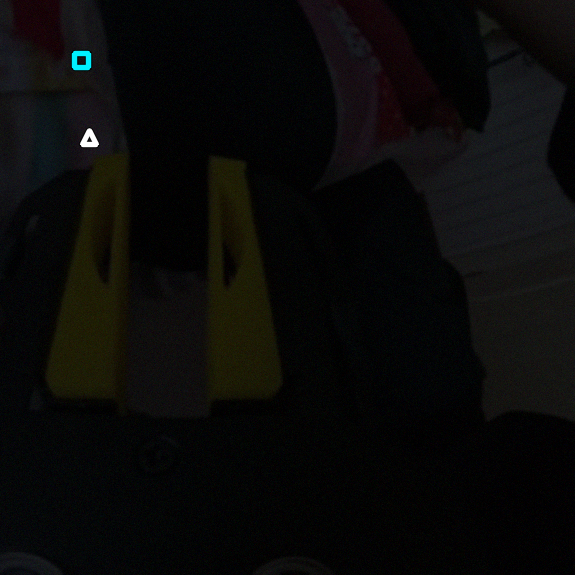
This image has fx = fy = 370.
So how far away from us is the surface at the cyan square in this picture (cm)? 9.8 centimetres
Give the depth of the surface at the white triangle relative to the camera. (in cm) 11.5 centimetres
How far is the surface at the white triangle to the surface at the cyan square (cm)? 3.0 centimetres
